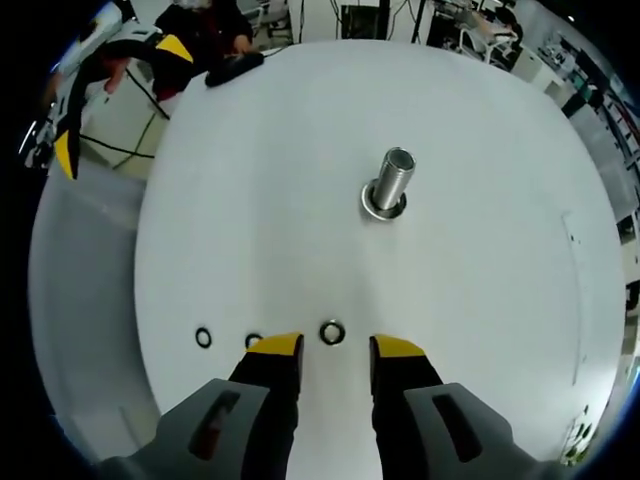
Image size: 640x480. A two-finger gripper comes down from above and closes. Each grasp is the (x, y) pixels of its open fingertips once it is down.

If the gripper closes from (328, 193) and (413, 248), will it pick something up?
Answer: No

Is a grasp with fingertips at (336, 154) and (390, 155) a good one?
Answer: No

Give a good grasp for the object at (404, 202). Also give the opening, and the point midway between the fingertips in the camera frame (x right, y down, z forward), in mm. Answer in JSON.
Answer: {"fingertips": [[361, 174], [417, 199]], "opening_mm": 42, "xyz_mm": [42, -39, 136]}

